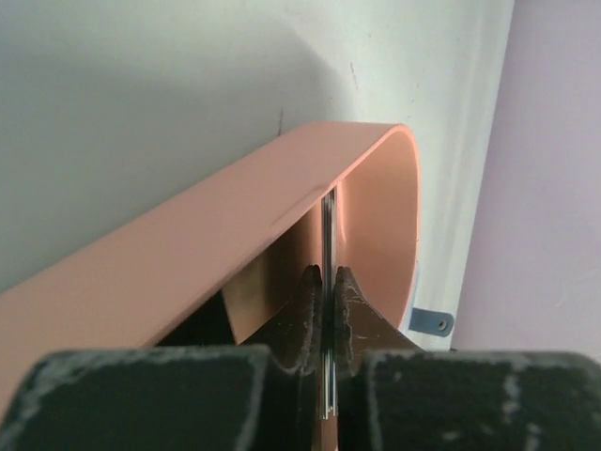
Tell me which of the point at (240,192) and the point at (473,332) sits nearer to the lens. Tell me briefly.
The point at (240,192) is in front.
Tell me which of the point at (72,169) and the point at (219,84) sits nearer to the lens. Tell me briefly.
The point at (72,169) is in front.
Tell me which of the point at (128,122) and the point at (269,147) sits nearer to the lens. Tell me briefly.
The point at (128,122) is in front.
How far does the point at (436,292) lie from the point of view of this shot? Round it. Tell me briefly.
The point at (436,292) sits about 0.49 m away.
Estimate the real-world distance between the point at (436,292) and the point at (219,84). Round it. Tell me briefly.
0.43 m
